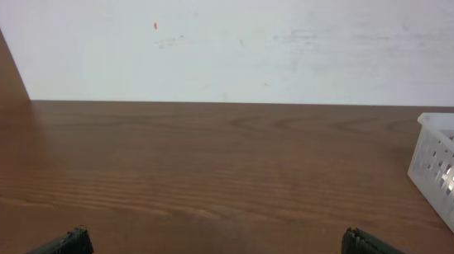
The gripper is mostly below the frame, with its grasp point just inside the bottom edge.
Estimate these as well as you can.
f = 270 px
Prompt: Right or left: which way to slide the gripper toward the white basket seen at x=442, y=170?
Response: Right.

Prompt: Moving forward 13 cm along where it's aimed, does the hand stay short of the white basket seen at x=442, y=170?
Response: Yep.

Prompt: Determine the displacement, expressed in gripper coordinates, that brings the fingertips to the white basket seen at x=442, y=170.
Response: Right 25.9 cm / down 8.2 cm / forward 18.9 cm.

